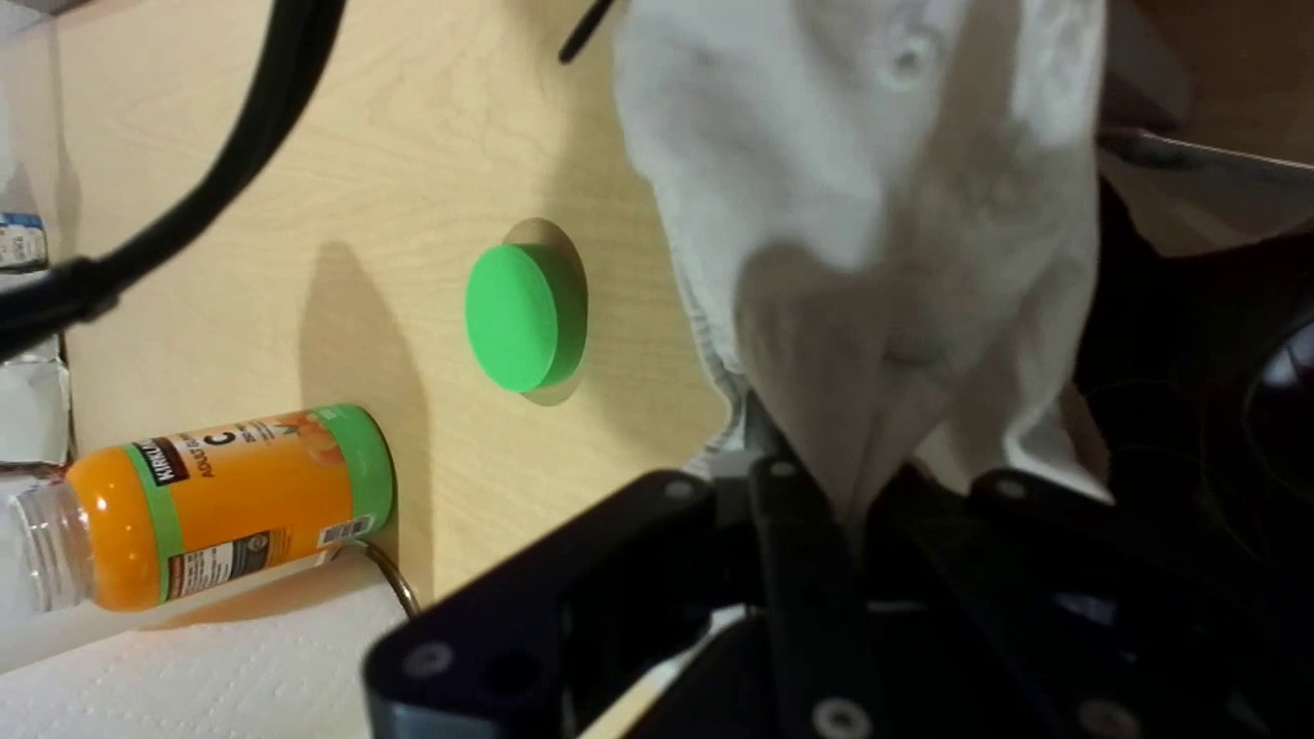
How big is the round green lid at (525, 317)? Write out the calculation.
Real span ≈ 6.7 cm
Endpoints: (525, 245), (525, 391)
Apparent span = 391 − 245 = 146 px
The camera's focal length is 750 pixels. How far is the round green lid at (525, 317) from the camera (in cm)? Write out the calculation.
Depth = focal length × real span ÷ apparent span = 750 × 6.7 ÷ 146 = 34.4 cm
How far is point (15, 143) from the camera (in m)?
1.027
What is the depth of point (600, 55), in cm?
31.6
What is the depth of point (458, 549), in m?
0.446
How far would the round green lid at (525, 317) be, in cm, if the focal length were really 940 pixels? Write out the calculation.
Depth = focal length × real span ÷ apparent span = 940 × 6.7 ÷ 146 = 43.1 cm
